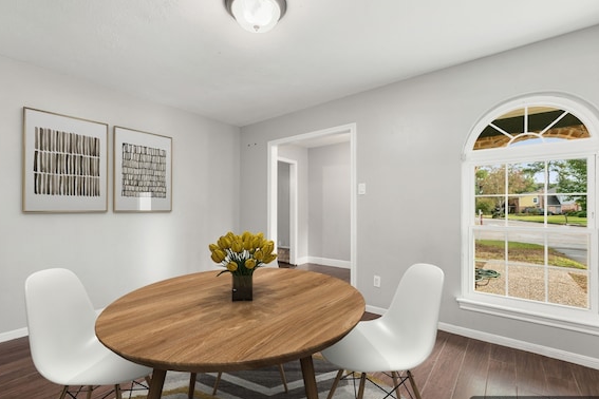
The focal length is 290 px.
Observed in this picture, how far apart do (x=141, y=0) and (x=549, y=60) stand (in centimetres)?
299

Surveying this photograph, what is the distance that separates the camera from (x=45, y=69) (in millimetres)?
2704

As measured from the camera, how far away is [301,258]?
6025mm

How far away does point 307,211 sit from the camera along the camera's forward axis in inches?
244

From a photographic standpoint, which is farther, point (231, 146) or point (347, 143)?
point (347, 143)

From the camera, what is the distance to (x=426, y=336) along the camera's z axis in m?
1.47

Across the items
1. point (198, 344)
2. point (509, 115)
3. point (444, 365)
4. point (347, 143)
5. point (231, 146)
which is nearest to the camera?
point (198, 344)

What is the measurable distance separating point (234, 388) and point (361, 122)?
2832mm

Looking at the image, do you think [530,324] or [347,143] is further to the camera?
[347,143]

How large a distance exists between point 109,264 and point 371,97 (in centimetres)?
340

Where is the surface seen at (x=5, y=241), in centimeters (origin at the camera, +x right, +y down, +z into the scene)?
(-255, 36, 244)

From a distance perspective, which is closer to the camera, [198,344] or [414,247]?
[198,344]

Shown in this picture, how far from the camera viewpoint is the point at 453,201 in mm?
2788

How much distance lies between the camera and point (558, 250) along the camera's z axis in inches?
94.8

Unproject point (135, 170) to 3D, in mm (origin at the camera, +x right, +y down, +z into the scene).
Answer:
(-1886, -331, 3323)

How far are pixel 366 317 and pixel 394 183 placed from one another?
4.72ft

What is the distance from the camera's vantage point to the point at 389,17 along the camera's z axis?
2.10m

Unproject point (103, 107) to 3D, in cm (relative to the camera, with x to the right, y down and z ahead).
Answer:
(-210, -98, 309)

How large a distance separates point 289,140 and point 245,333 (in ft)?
11.1

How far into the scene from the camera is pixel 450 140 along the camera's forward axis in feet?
9.25

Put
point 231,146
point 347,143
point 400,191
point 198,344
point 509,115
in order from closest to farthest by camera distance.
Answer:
1. point 198,344
2. point 509,115
3. point 400,191
4. point 231,146
5. point 347,143

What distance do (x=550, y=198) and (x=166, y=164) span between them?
3.88 m

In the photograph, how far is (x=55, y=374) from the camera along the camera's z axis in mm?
1162
